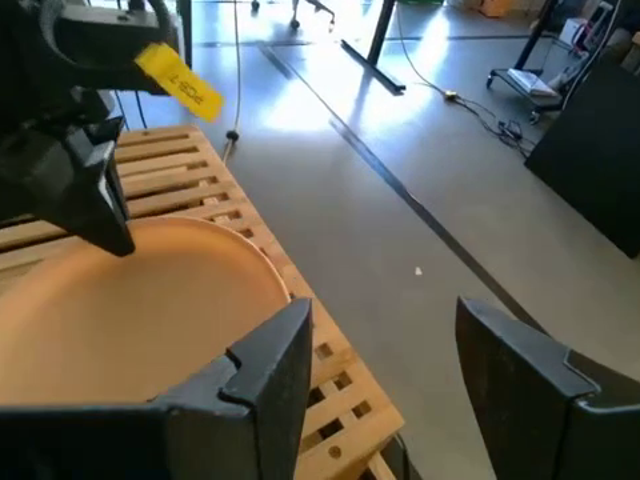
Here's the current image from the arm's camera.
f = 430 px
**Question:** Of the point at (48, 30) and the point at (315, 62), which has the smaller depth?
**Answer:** The point at (48, 30) and the point at (315, 62) differ in depth, and the closer of them is the point at (48, 30).

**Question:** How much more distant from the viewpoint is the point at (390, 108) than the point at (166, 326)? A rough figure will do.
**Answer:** The point at (390, 108) sits deeper in the scene than the point at (166, 326), by 252 centimetres.

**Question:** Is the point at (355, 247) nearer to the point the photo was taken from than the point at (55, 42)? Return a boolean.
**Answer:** false

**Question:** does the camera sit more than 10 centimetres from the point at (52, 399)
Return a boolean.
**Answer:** true

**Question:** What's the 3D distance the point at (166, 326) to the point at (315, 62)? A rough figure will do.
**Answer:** As the crow flies, the point at (166, 326) to the point at (315, 62) is 308 centimetres.

